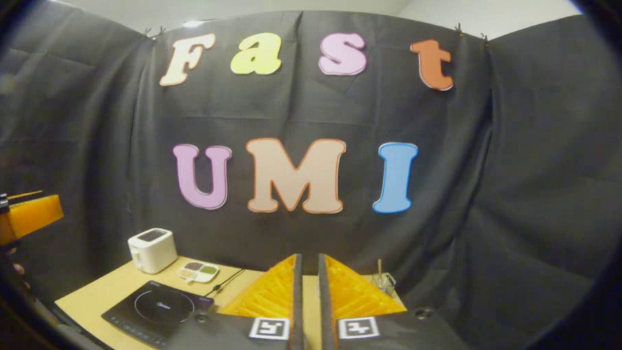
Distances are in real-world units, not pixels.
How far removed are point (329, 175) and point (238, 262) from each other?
22.99 inches

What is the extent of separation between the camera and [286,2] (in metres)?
1.485

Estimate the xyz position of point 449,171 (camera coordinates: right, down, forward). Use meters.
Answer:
(0.578, -0.009, 0.801)

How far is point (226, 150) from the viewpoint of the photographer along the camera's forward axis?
32.39 inches

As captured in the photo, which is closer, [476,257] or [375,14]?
[476,257]

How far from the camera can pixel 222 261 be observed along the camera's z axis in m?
0.864

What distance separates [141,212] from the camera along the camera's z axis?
834mm

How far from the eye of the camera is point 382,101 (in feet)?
2.700

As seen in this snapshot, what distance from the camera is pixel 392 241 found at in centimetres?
86.1

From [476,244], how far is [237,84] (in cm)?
129.5

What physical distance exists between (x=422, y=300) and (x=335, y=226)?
24.62 inches

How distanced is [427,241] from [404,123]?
59.9 centimetres

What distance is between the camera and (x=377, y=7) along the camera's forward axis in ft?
4.848

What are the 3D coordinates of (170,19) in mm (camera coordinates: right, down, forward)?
(-1496, -1830, 1399)

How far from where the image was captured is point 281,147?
83.8 centimetres

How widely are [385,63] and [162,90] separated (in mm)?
1041

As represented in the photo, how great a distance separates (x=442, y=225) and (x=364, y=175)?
0.459 meters

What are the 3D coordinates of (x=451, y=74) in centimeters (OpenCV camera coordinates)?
(67.1, -53.0, 79.1)

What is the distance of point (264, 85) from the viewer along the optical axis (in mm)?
818
